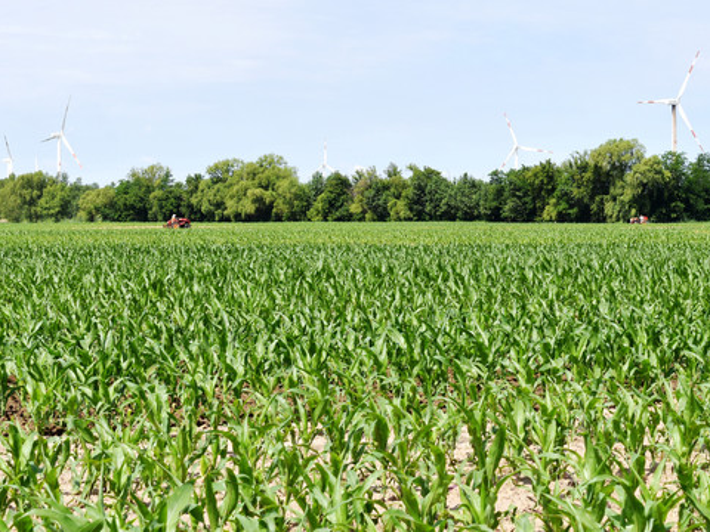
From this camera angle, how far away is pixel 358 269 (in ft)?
53.3

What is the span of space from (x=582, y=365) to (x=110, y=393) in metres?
4.45

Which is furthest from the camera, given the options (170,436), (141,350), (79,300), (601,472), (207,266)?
(207,266)

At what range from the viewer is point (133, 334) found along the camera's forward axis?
27.0ft

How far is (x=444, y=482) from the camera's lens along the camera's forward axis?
3.71 meters

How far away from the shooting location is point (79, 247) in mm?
28185

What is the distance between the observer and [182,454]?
14.7ft

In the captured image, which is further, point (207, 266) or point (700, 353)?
point (207, 266)

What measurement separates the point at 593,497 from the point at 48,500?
9.15ft

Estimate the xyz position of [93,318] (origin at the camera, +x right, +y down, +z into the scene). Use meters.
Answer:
(-3.38, 0.68, 8.79)

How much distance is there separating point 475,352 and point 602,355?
1262mm

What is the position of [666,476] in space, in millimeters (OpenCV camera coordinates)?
(2211, 1497, 4768)

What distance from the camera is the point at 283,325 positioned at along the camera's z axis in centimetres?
865

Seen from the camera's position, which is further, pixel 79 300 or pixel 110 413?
pixel 79 300

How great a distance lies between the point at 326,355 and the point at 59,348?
9.41 ft

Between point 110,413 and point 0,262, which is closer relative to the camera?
point 110,413

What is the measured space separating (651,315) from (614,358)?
245 centimetres

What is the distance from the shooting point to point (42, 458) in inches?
188

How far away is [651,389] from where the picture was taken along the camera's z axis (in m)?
5.86

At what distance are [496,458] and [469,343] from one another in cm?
318

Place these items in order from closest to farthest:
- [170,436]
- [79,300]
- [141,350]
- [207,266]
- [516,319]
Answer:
[170,436] < [141,350] < [516,319] < [79,300] < [207,266]

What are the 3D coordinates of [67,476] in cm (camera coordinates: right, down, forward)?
(-207, 152, 490)

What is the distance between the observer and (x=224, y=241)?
37.5 metres
